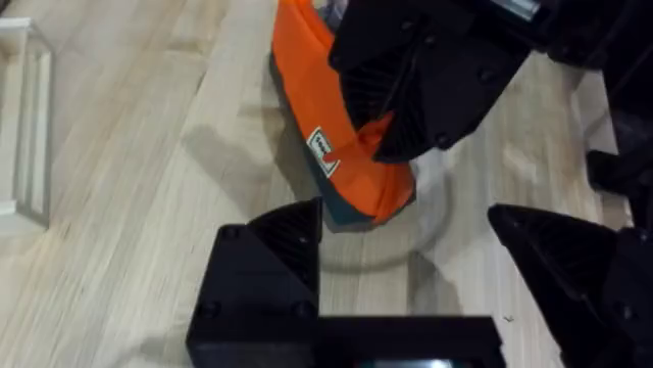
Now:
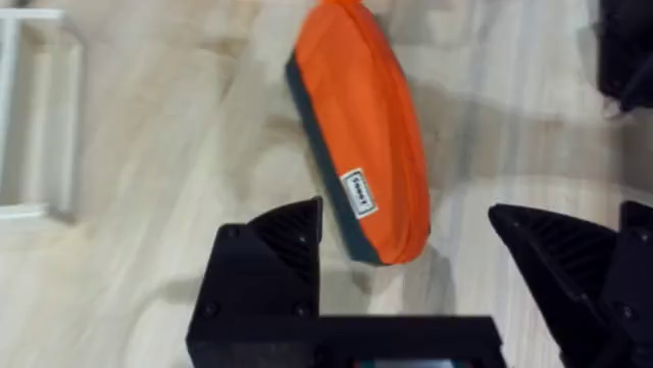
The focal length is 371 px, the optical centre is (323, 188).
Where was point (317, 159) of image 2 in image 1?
[295, 142]
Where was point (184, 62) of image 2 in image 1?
[154, 63]
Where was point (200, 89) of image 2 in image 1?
[172, 86]
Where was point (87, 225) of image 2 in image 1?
[62, 225]
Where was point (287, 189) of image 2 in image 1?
[267, 172]
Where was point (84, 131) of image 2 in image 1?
[55, 134]
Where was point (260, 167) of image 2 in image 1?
[238, 153]
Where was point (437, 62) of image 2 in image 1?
hidden
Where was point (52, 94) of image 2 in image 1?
[21, 100]
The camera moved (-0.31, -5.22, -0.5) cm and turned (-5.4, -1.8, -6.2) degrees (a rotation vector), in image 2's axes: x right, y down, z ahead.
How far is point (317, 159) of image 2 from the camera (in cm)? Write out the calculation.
Match in image 1: (295, 142)
Lens distortion: small
Corrected for the turn = (295, 142) rotated by (5.4, 1.8, 6.2) degrees = (313, 104)
Disparity in y = 104 - 159 = -55 px
Pixels from centre = 104 - 188 = -84 px
Depth = (focal length * move down - pixels from centre * move ahead) / disparity = (371 * (-5.22) - (-84) * (-0.5)) / (-55) = (-1936.62 - 42) / (-55) = -1978.62 / (-55) = 36.0 cm
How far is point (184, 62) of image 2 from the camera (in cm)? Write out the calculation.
Match in image 1: (154, 63)
Lens distortion: small
Corrected for the turn = (154, 63) rotated by (5.4, 1.8, 6.2) degrees = (178, 7)
Disparity in y = 7 - 62 = -55 px
Pixels from centre = 7 - 188 = -181 px
Depth = (focal length * move down - pixels from centre * move ahead) / disparity = (371 * (-5.22) - (-181) * (-0.5)) / (-55) = (-1936.62 - 90.5) / (-55) = -2027.12 / (-55) = 36.9 cm
